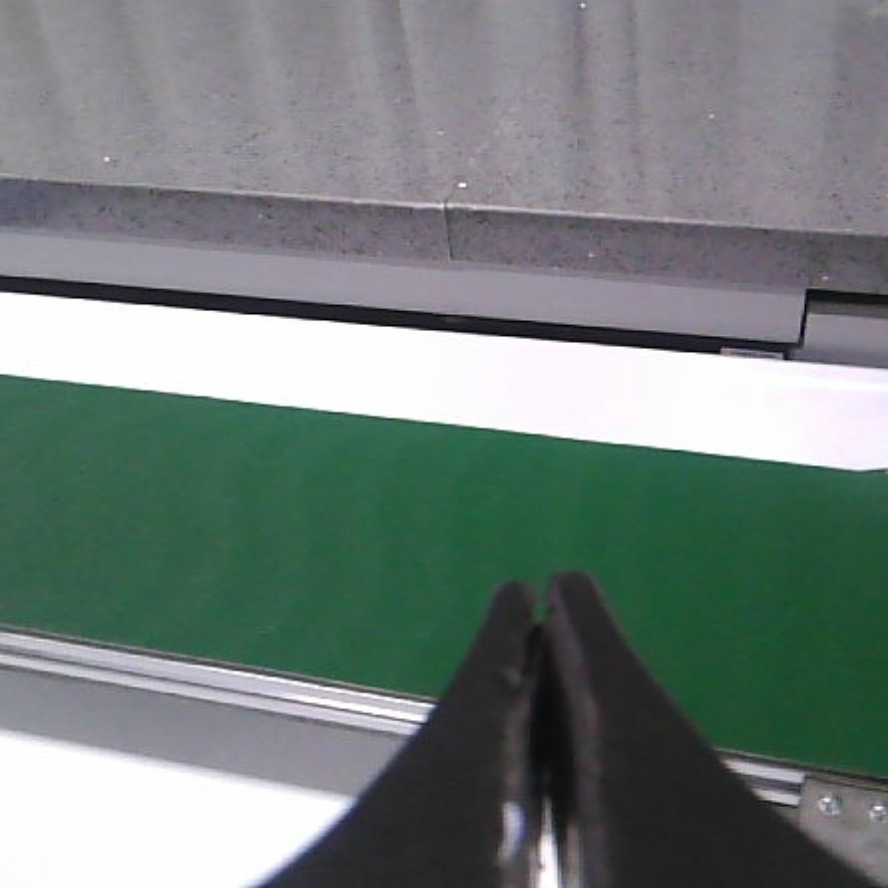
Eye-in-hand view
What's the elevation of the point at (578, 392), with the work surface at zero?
0 millimeters
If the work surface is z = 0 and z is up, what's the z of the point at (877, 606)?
70 millimeters
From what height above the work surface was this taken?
359 millimeters
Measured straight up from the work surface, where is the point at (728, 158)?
93 millimeters
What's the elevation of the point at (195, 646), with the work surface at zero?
69 millimeters
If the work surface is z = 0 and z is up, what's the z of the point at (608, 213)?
94 millimeters
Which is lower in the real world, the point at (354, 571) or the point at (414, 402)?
the point at (414, 402)
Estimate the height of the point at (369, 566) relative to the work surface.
68 millimeters
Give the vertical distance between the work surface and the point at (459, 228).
81 millimeters
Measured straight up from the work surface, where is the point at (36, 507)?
69 millimeters
